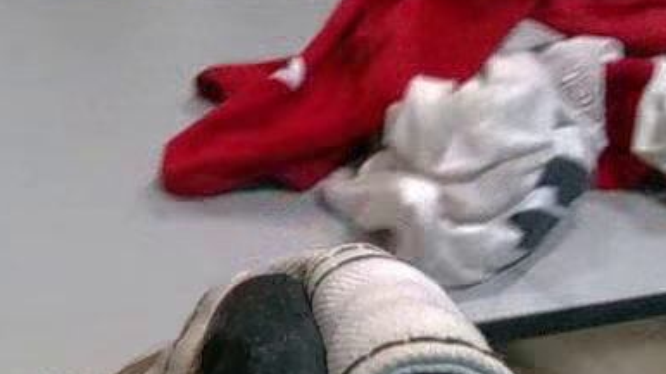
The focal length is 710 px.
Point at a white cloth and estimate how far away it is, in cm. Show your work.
Location: (459, 195)
Edge pixels: (418, 76), (567, 207)
Span in pixels = sqrt((567 - 418)^2 + (207 - 76)^2) = 198 px
Actual span ≈ 10.3 cm
Depth = focal length * actual span / span in pixels = 710 * 10.3 / 198 = 36.9 cm
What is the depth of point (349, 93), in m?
0.42
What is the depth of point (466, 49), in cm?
43.6
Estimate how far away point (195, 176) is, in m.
0.39
